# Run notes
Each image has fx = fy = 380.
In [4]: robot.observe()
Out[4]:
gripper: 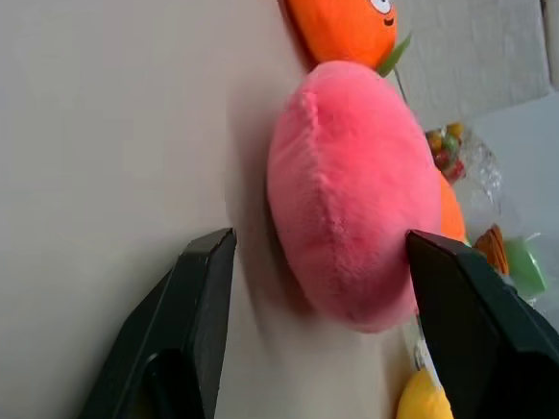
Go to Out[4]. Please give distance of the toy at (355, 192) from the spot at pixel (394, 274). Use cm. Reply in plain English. 2.5 cm
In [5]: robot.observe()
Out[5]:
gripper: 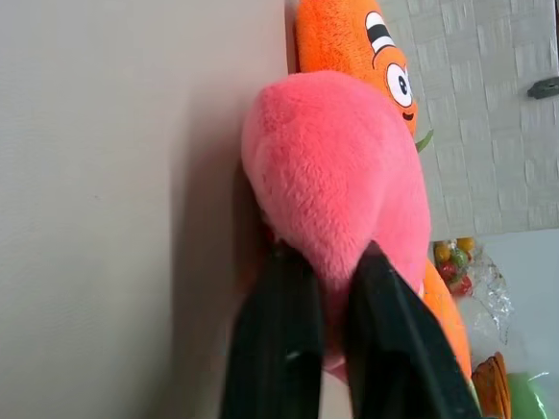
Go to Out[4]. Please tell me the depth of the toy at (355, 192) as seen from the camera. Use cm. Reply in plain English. Roughly 10.0 cm from the viewpoint.
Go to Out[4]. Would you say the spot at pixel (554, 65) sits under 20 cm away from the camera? Nope
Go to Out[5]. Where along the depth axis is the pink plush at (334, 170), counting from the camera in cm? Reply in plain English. About 7.7 cm from the camera.
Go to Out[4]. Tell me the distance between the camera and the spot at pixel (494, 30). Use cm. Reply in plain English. I'd estimate 43.7 cm.
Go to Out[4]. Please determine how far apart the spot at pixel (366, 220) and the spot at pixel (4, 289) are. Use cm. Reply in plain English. About 7.9 cm.
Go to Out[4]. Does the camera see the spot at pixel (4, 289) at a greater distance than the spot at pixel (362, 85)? Nope
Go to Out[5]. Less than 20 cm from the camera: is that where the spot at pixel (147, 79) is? Yep
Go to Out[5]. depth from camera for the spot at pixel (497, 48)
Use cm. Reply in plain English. 40.0 cm, roughly.
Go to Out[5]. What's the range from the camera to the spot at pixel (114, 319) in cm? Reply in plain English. Looks like 7.5 cm.
